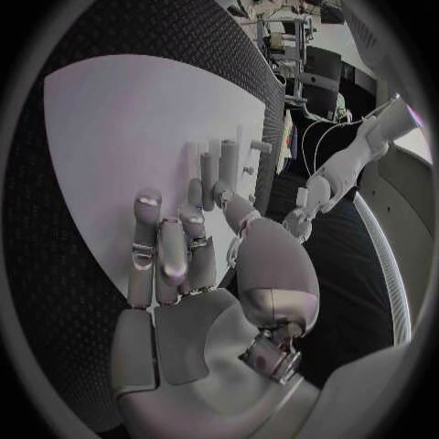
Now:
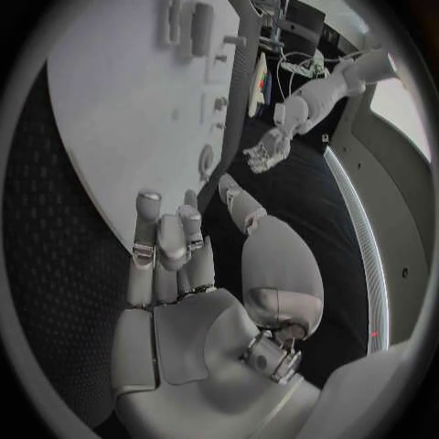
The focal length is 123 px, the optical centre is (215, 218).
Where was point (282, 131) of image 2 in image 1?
[305, 211]
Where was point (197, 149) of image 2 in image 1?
[225, 248]
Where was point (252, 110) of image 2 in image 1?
[280, 166]
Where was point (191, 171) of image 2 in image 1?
[220, 266]
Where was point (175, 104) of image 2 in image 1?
[207, 235]
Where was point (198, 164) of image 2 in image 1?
[226, 257]
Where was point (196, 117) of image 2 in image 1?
[225, 228]
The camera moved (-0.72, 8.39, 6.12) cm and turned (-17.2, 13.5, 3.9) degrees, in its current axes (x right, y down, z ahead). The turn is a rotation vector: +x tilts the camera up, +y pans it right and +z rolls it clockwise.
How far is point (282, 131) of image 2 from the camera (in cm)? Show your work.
Match in image 1: (305, 211)
Lens distortion: too large to triangulate
Depth ≈ 32.9 cm
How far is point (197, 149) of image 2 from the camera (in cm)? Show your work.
Match in image 1: (225, 248)
Lens distortion: too large to triangulate
Depth ≈ 23.6 cm
